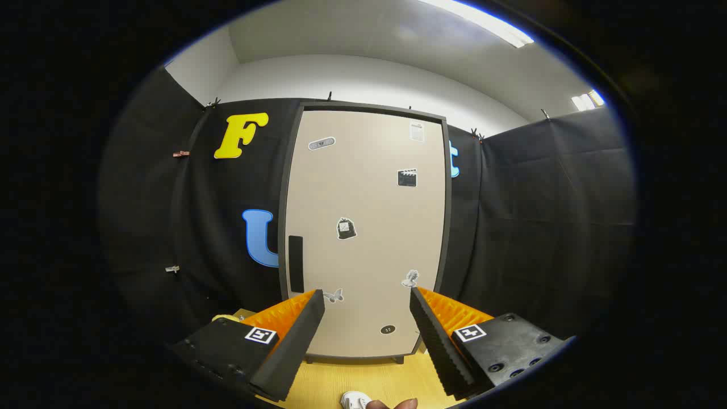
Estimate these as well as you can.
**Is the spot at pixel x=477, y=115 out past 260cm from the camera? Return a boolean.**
False

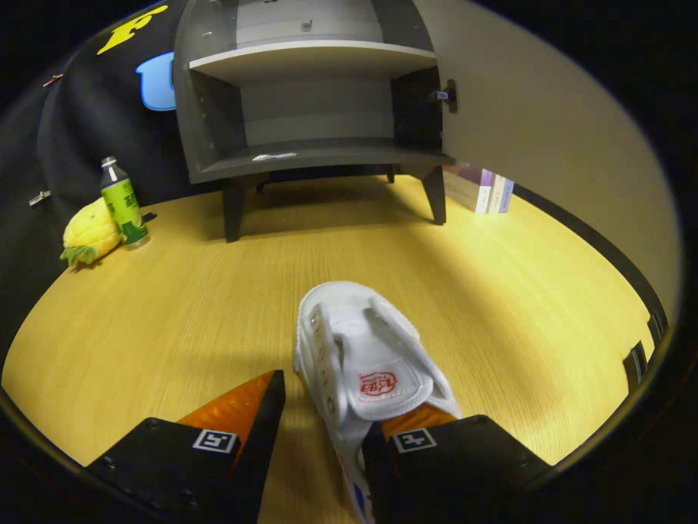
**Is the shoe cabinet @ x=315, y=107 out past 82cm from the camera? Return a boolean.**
False

